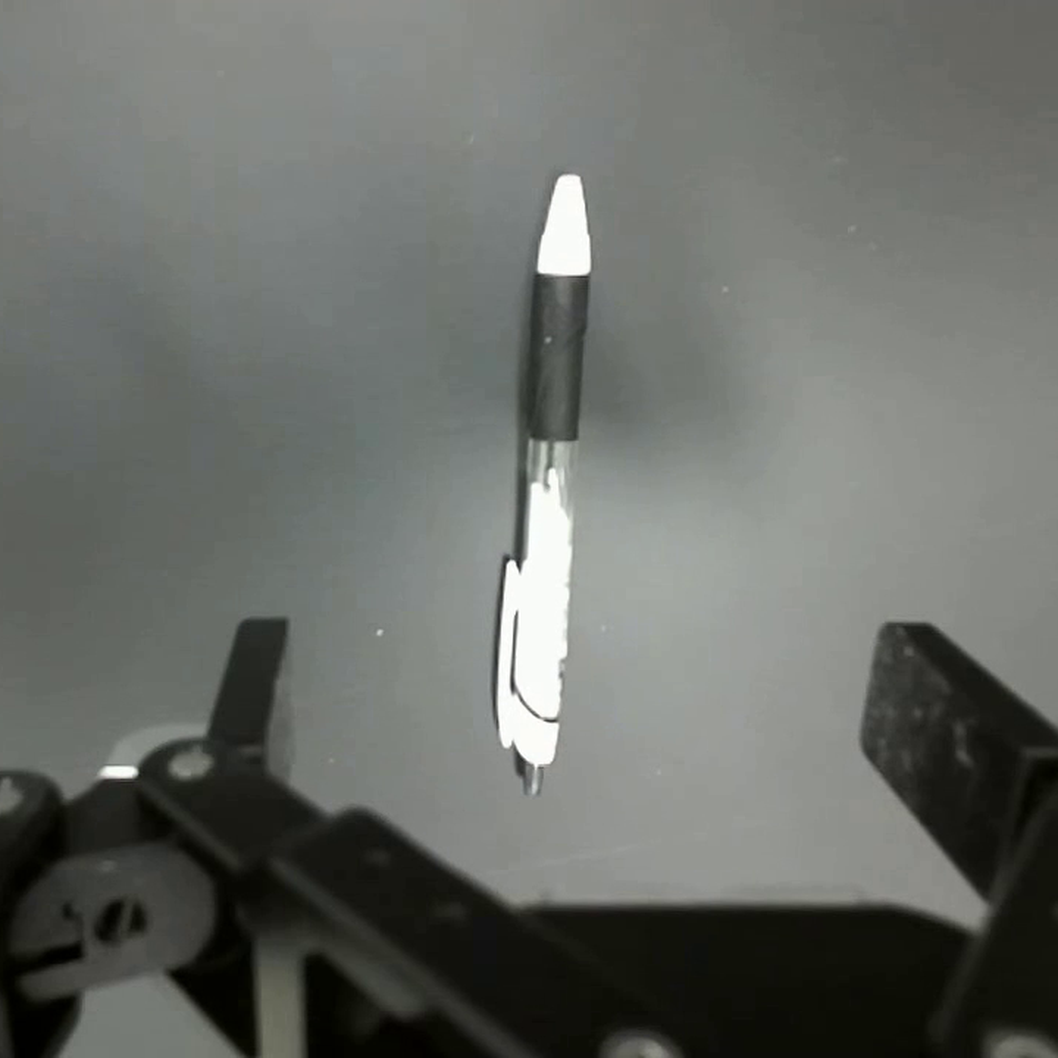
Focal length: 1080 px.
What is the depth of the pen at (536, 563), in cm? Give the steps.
Real size ≈ 14.0 cm
Endpoints: (523, 786), (561, 178)
Apparent size = √((561 - 523)² + (786 - 178)²) = 609 px
Distance from the camera = focal length · real size / apparent size = 1080 · 14.0 / 609 = 24.8 cm
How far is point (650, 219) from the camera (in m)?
0.227
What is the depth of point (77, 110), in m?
0.221
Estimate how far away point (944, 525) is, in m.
0.245
